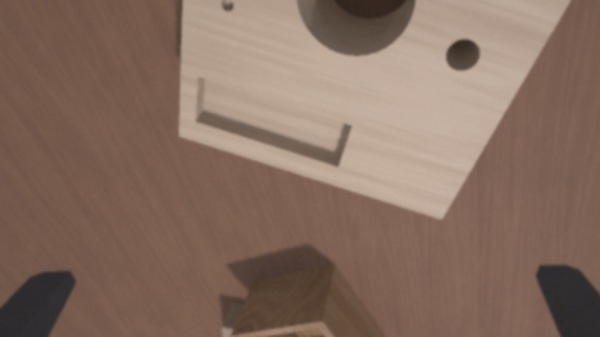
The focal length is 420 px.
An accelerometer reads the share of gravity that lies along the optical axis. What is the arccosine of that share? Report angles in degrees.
38

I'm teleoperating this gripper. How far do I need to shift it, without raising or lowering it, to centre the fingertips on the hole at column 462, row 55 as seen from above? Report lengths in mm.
40

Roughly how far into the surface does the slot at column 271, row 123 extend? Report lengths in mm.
9

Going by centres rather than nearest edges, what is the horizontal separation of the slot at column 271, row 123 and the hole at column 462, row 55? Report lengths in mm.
96

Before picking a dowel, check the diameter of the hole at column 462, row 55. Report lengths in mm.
14

